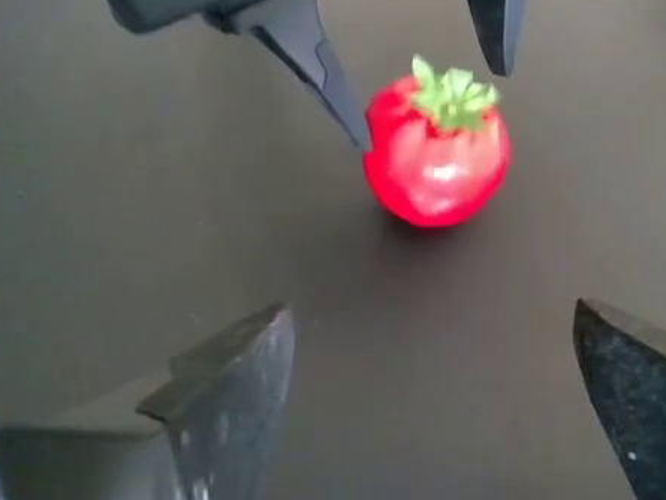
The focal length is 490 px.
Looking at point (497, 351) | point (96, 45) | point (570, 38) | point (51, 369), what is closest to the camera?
point (497, 351)

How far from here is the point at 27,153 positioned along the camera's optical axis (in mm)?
313

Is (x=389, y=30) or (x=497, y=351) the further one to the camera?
(x=389, y=30)

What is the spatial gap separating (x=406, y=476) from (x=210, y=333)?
0.362ft

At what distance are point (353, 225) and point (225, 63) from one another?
155 mm

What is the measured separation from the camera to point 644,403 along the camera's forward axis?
76mm

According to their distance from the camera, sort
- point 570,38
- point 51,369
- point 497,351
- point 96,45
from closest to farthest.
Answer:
point 497,351
point 51,369
point 570,38
point 96,45

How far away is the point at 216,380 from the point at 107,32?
36.7cm

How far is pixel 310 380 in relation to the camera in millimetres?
219

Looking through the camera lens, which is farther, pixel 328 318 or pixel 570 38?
pixel 570 38

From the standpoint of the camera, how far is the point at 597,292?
214 mm

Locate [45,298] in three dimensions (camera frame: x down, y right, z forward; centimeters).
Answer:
(2.5, -14.4, 26.2)

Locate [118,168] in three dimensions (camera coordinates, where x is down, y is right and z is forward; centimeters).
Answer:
(-4.8, -12.4, 29.6)

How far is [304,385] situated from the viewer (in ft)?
0.71

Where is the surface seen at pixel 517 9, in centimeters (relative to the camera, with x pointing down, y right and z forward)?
(-10.3, 7.9, 19.8)

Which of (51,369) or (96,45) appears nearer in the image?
(51,369)

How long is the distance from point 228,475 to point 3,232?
27.1 cm

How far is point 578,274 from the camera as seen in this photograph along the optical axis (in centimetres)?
21.9

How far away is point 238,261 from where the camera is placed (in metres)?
0.25

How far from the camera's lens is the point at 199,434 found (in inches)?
2.63

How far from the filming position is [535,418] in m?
0.20

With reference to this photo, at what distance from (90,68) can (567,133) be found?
313 mm

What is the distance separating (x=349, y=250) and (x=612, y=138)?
0.16 meters
